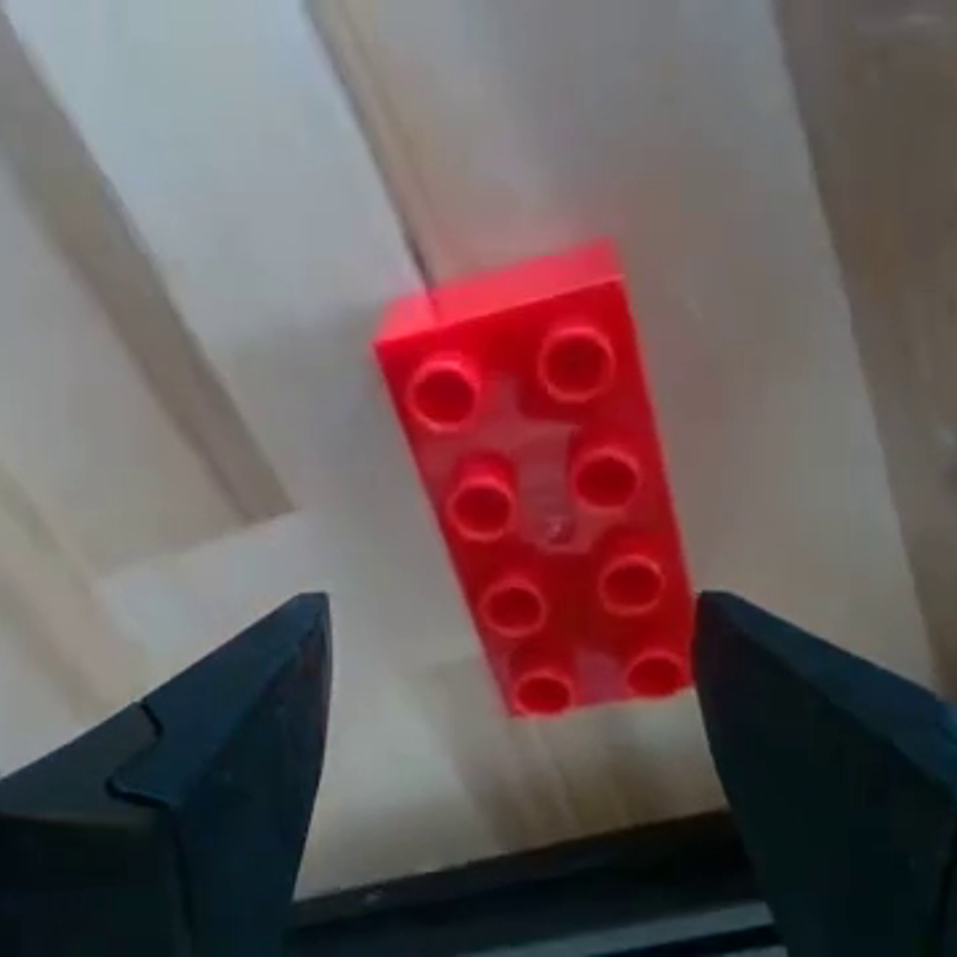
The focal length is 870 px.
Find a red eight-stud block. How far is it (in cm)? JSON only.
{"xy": [546, 479], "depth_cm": 11.2}
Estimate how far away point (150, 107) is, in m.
0.114
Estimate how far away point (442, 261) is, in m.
0.120
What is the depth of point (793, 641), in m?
0.089
